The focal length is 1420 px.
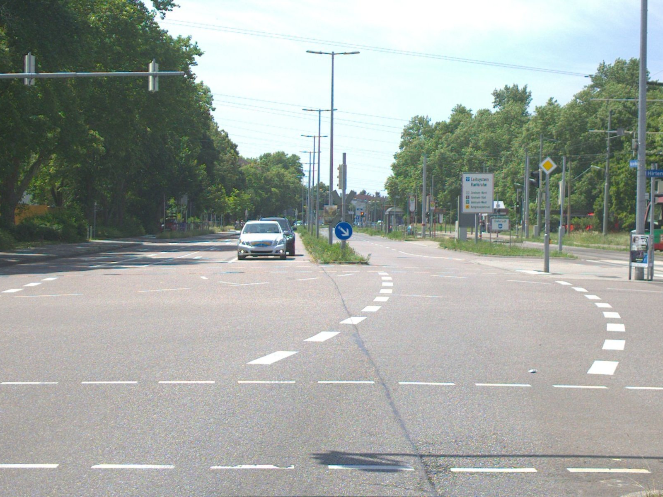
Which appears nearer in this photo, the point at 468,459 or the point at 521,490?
the point at 521,490

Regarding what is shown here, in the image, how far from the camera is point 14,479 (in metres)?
8.19

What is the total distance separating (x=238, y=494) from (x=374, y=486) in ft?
2.58

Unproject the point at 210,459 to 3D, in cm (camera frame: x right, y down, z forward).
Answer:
(-76, 131, 888)

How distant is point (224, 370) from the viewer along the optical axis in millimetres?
13757

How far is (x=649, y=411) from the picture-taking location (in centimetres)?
1149

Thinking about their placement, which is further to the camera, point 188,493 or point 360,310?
point 360,310

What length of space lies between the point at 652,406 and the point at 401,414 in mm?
2274

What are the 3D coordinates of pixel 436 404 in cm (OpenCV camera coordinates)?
(85, 125, 1144)

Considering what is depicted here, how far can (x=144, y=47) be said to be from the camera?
76511 millimetres

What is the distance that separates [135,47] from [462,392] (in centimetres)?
6890

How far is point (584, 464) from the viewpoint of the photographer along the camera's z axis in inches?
348

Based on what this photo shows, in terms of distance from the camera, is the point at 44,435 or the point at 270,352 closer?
the point at 44,435

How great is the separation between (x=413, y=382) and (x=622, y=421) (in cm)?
259

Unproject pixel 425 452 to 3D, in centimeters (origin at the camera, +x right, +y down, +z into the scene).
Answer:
(60, 129, 910)

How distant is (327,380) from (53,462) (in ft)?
15.7

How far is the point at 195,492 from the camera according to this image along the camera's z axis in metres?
7.77

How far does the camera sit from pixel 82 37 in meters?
49.9

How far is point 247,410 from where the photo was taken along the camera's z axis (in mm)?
11025

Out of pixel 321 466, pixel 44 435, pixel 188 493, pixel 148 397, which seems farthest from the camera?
pixel 148 397

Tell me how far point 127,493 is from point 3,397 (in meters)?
4.28

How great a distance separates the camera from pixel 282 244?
2074 inches

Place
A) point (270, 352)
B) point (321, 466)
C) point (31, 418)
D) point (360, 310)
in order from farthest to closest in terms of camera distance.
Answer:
point (360, 310)
point (270, 352)
point (31, 418)
point (321, 466)
